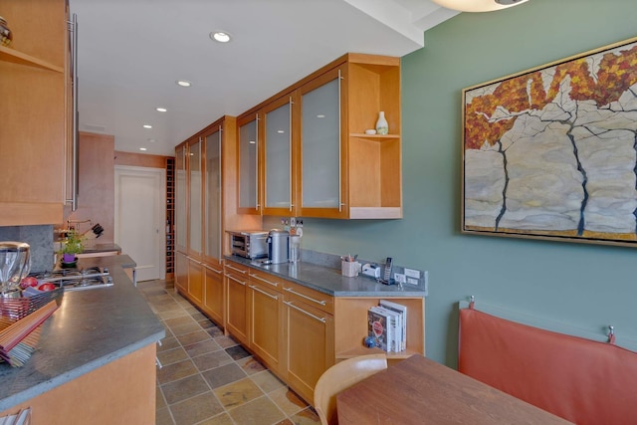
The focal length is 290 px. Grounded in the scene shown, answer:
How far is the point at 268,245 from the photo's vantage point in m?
2.86

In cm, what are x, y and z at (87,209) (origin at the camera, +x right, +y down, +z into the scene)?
(-337, -4, 427)

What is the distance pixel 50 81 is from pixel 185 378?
2.37 metres

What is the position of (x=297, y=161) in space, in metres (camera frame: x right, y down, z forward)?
(-0.19, -0.45, 2.58)

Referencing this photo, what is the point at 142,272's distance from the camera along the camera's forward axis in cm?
573

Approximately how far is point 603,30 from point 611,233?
35.6 inches

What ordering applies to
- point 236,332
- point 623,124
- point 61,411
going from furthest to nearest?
1. point 236,332
2. point 623,124
3. point 61,411

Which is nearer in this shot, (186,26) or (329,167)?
(186,26)

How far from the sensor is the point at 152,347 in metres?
1.30

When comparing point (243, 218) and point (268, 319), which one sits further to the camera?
point (243, 218)

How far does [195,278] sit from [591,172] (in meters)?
4.37

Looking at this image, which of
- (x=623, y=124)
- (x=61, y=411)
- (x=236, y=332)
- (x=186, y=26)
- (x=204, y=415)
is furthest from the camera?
(x=236, y=332)

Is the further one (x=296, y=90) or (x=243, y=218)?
(x=243, y=218)

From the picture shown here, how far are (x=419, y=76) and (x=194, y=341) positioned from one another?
11.0 feet

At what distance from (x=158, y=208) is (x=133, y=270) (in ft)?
10.3

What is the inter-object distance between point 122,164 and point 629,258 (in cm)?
666

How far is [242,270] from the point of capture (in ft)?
9.86

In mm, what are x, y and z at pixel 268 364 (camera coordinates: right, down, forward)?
(-450, 1362, 2625)

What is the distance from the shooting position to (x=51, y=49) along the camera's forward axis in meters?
1.34

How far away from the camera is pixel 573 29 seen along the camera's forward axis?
1384 millimetres

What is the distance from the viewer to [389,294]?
1.90 metres

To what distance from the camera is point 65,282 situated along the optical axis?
196cm

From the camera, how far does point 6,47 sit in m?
1.19
